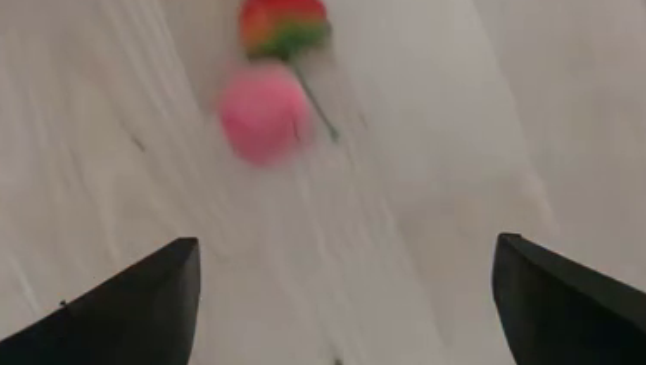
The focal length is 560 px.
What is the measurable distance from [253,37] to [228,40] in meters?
0.017

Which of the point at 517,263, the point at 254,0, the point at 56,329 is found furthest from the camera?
the point at 254,0

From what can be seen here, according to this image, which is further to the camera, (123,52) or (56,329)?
(123,52)

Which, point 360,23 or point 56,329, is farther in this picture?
point 360,23

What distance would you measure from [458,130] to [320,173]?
0.149 feet

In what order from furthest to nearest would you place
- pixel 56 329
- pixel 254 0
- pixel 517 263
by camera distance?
pixel 254 0 → pixel 517 263 → pixel 56 329

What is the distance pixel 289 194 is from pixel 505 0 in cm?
9.1

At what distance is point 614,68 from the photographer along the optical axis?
0.575ft

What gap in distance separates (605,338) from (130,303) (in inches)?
2.47

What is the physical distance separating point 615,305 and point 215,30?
14.2 cm

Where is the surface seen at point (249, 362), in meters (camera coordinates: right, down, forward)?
(-0.025, 0.059, 0.186)

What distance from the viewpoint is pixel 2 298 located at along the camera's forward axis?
0.187m

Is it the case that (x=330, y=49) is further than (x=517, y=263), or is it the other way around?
(x=330, y=49)

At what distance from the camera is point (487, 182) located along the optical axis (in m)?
0.179

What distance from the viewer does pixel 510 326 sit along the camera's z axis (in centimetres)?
10.0

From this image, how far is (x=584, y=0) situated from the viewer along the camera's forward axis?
0.571 feet

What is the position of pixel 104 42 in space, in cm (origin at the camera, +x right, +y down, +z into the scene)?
(-7.2, -4.6, 18.0)

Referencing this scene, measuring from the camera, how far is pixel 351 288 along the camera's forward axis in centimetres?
18.3

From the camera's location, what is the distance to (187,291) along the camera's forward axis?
9.5 cm

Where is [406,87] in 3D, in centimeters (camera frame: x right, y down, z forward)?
(2.6, -3.0, 17.8)

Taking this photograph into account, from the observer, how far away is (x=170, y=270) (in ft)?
0.287

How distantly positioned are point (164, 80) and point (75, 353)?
5.19 inches

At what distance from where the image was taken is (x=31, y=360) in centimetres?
6.0
